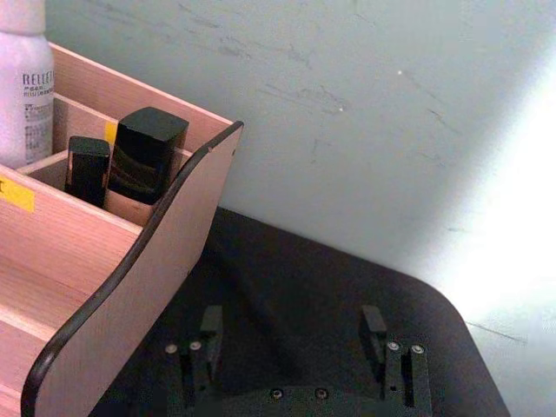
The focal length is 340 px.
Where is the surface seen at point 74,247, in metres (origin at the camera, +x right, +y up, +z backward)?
(-0.108, -0.021, -0.182)

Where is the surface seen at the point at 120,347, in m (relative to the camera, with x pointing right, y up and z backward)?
(-0.088, -0.079, -0.193)

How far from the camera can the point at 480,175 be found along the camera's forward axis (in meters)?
0.360

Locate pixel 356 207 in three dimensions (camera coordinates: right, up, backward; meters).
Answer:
(0.093, 0.002, -0.393)

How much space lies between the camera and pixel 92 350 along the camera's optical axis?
15.4cm

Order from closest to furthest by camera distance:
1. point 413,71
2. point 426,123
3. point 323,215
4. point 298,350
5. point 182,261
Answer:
1. point 182,261
2. point 298,350
3. point 413,71
4. point 426,123
5. point 323,215

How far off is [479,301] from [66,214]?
478 millimetres

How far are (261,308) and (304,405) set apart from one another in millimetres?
200

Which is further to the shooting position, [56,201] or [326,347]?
[326,347]

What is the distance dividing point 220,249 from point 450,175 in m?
0.254

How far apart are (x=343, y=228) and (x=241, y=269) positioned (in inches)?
5.71

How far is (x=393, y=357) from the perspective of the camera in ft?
0.429

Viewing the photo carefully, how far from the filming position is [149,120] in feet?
0.596

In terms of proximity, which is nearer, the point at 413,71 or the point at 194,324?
the point at 194,324

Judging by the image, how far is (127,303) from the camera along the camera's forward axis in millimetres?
171

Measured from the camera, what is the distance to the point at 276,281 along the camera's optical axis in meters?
0.332

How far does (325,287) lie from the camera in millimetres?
351

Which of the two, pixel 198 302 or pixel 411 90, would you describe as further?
pixel 411 90

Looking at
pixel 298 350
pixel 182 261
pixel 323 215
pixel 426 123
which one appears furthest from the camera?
pixel 323 215

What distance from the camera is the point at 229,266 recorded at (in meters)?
0.323

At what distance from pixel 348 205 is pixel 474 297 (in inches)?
8.61

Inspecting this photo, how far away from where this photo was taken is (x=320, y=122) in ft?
1.147

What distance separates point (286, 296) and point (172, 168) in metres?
0.174
